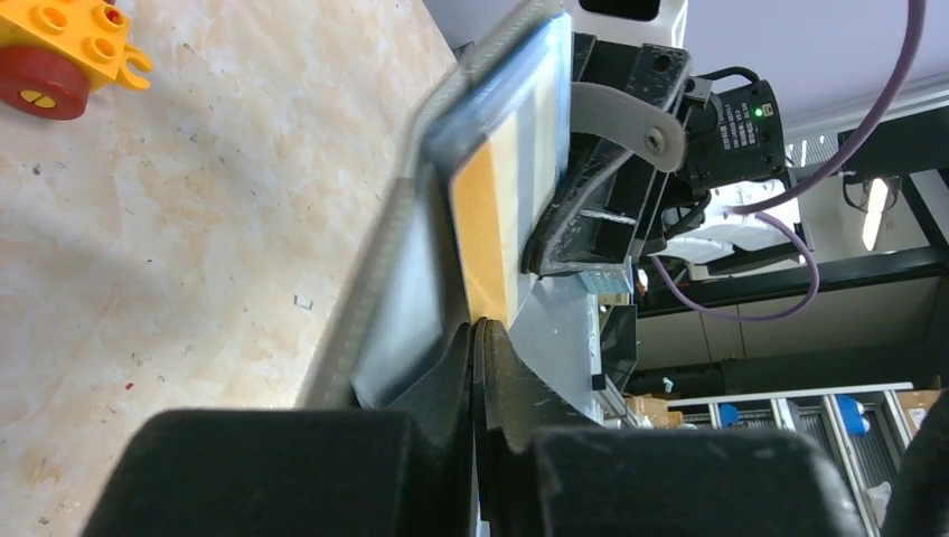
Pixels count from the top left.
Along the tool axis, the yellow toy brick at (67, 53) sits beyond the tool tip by 9.3 centimeters.
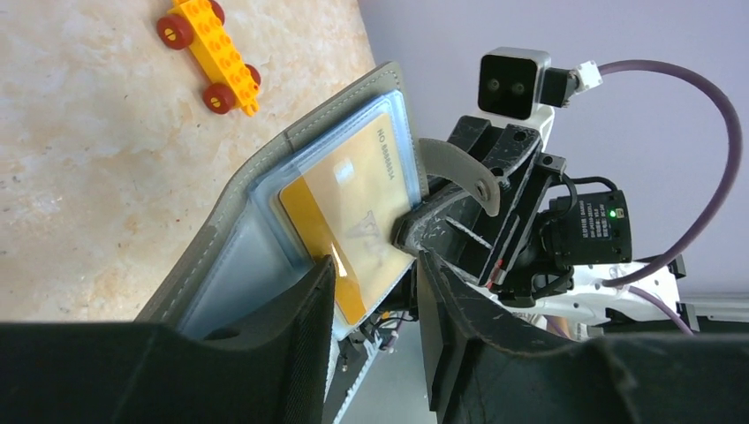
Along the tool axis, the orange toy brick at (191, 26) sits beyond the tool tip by 25.1 centimeters.
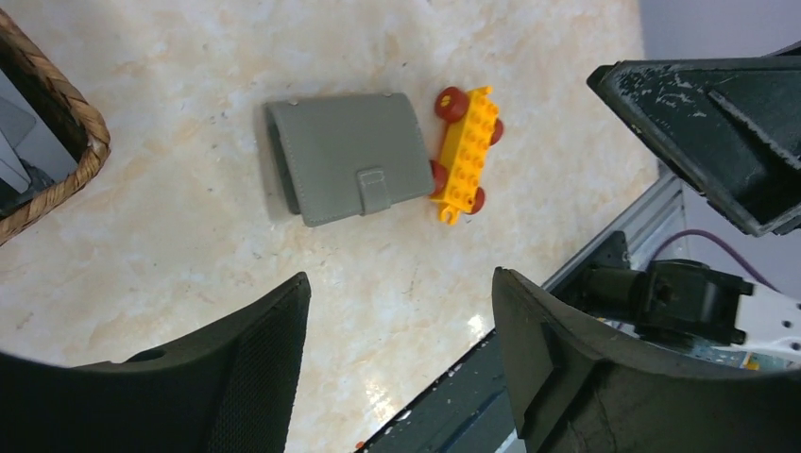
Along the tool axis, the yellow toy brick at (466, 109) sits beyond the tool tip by 20.2 centimeters.
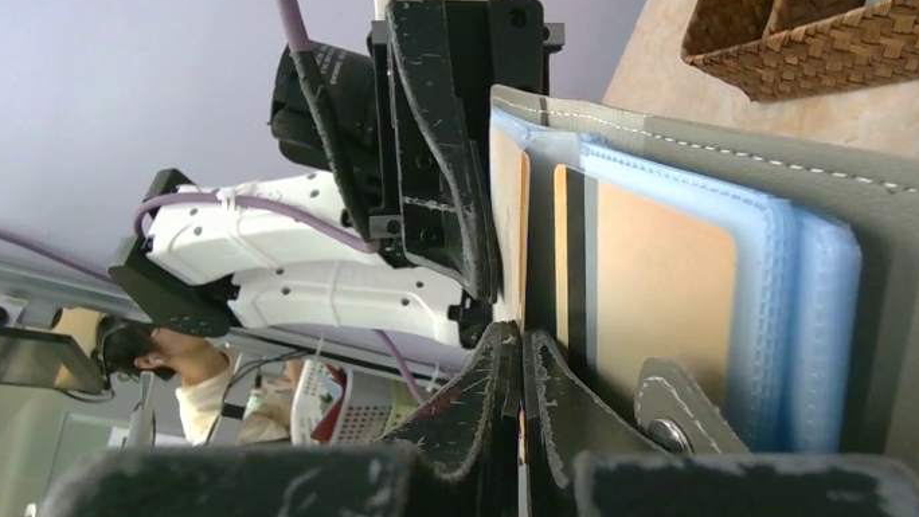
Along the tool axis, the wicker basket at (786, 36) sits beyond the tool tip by 23.5 centimeters.
